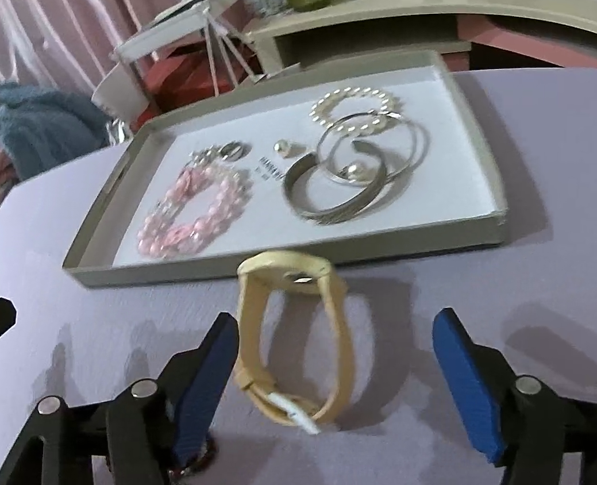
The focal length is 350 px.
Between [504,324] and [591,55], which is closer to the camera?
[504,324]

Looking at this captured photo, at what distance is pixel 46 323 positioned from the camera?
24.5 cm

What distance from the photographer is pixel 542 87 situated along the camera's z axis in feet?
0.74

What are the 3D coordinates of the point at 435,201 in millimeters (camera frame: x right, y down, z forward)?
(78, -23, 191)

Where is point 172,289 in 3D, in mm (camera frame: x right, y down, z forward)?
(-81, 31, 217)

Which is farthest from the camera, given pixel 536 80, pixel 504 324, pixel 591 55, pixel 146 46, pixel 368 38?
pixel 368 38

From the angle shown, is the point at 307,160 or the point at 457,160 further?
the point at 307,160

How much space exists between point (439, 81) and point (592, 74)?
0.525 feet

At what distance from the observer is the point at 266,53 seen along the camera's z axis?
56.2 cm

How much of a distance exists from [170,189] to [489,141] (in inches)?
9.43

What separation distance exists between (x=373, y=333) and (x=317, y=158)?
0.13m

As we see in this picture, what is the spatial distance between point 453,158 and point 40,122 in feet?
3.69

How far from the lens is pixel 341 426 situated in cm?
13.7

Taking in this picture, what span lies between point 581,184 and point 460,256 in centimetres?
9.7

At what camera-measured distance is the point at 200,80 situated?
25.16 inches

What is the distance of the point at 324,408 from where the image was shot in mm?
125

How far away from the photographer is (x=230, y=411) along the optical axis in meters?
0.16

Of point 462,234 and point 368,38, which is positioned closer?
point 462,234

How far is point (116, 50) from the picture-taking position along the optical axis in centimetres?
54.7

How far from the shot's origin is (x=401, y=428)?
0.13 m

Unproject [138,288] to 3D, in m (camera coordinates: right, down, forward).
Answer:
(-0.112, 0.033, 0.229)

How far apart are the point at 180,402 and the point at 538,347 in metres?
0.14

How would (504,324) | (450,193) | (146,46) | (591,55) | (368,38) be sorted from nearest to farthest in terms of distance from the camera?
(504,324), (450,193), (591,55), (146,46), (368,38)
